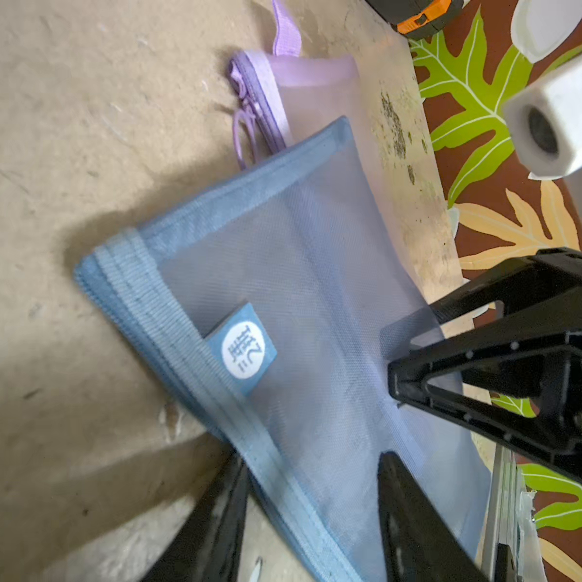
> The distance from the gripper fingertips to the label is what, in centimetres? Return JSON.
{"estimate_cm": 3.9}
